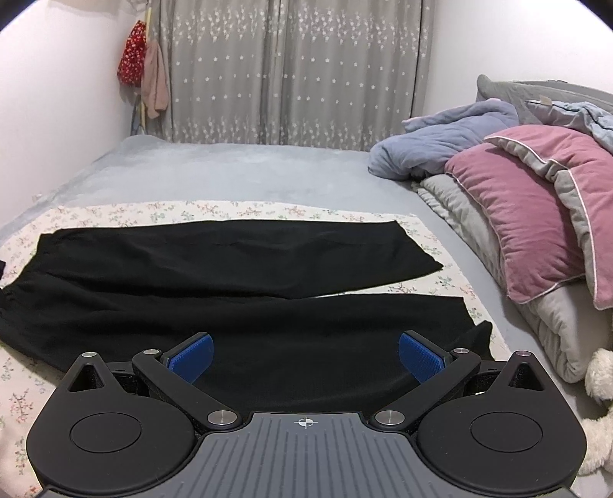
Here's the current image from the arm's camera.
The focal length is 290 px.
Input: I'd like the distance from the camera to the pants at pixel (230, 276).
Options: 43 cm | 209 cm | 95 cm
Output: 43 cm
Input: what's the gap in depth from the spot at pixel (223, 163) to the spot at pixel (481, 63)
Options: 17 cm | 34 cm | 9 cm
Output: 17 cm
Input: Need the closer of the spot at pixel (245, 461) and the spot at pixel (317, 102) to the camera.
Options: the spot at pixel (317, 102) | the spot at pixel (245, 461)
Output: the spot at pixel (245, 461)
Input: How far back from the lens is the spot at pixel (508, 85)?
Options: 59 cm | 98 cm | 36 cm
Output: 98 cm
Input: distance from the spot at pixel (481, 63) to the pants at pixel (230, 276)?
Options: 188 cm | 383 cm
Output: 188 cm
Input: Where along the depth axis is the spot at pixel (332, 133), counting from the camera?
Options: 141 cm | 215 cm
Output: 215 cm
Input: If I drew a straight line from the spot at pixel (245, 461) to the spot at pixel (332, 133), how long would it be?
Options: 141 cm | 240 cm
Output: 240 cm
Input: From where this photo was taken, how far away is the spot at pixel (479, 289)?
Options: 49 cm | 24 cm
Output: 49 cm
